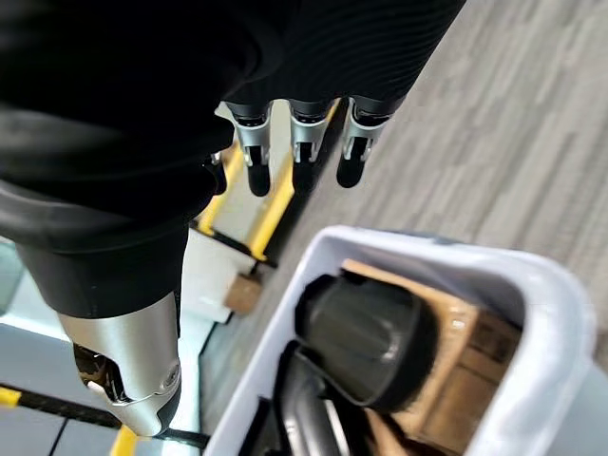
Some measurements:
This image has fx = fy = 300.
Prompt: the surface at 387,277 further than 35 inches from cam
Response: No.

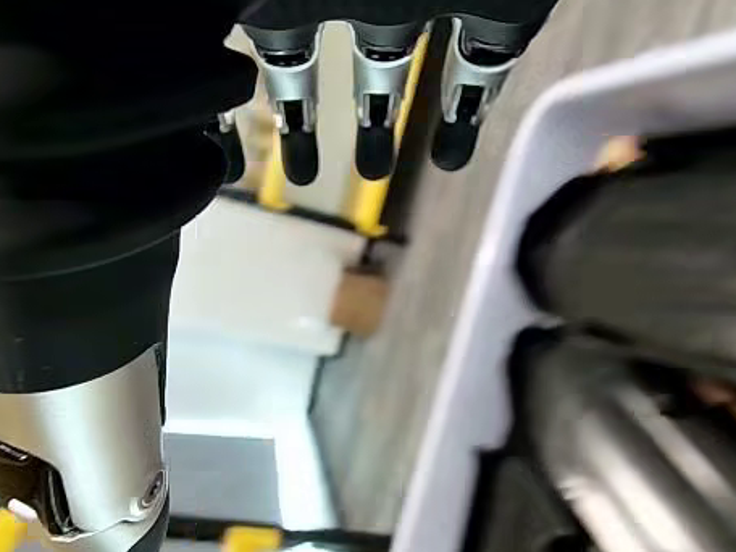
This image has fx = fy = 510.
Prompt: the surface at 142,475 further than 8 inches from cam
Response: No.

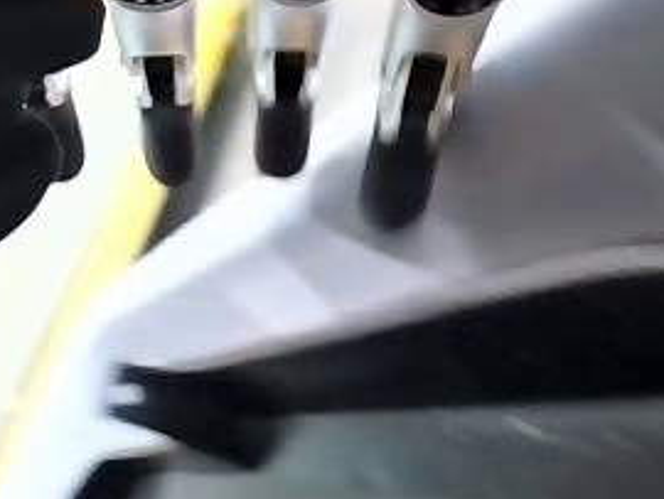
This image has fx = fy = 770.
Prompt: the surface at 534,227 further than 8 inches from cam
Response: No.

